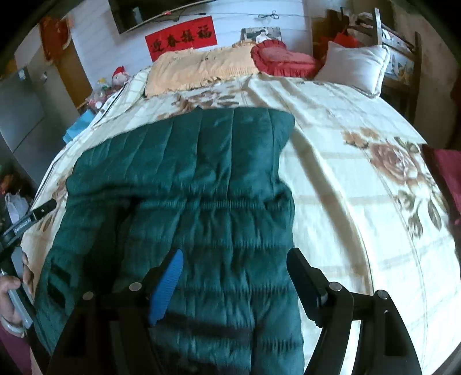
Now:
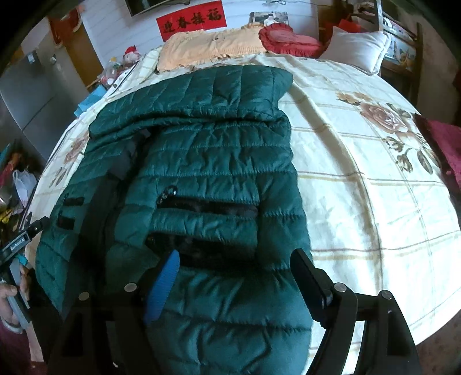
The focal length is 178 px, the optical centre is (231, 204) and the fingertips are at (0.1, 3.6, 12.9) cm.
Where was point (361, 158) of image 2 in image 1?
[371, 235]
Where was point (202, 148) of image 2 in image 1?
[187, 246]
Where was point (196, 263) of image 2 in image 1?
out of view
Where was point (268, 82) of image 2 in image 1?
[266, 140]
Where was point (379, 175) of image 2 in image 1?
[387, 255]
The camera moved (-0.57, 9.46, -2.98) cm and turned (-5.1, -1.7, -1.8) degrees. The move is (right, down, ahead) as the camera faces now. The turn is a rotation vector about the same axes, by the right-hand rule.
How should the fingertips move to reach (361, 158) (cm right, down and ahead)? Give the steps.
Same point in image 1: (371, 235)
Lens distortion: too large to triangulate
Depth by eye ≈ 19.7 cm
Right of the camera ≈ 18.4 cm
Down from the camera ≈ -6.5 cm
From the fingertips = (right, down, depth) - fingertips = (18.4, -6.5, 19.7) - (0.1, 3.6, 12.9) = (18.3, -10.1, 6.8) cm
Is that point where the fingertips would close? no
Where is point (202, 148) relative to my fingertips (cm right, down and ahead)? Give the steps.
Same point in image 1: (187, 246)
Lens distortion: small
With the camera's turn undone = (187, 246) rotated by (5.1, 1.7, 1.8) degrees = (192, 228)
Shift in y = 228 - 148 = 80 px
Pixels from centre = 228 - 204 = 24 px
Depth = (focal length × move down - pixels from centre × move ahead) / shift = (178 × 9.46 - 24 × (-2.98)) / 80 = (1683.88 - (-71.52)) / 80 = 1755.4 / 80 = 21.9 cm
Right of the camera ≈ -3.8 cm
Down from the camera ≈ -7.1 cm
From the fingertips = (right, down, depth) - fingertips = (-3.8, -7.1, 21.9) - (0.1, 3.6, 12.9) = (-3.9, -10.7, 9.0) cm
Is that point where the fingertips would close? no
